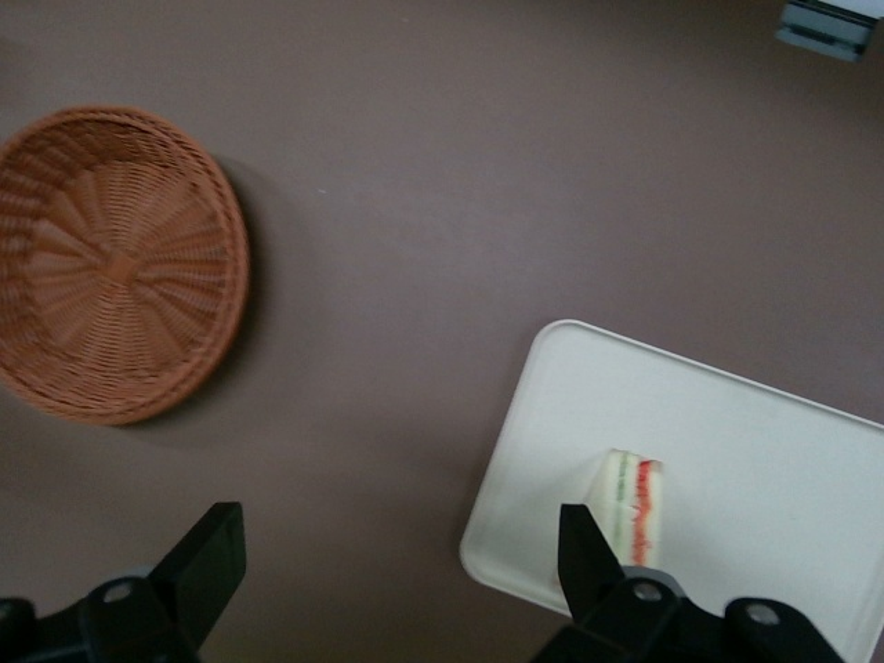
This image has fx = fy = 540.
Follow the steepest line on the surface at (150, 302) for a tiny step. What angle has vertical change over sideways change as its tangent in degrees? 1
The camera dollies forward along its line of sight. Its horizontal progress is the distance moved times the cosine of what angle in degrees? 84
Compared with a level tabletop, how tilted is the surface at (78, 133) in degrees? 57
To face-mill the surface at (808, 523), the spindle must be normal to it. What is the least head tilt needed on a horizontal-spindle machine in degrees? 90
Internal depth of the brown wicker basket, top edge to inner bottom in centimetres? 4
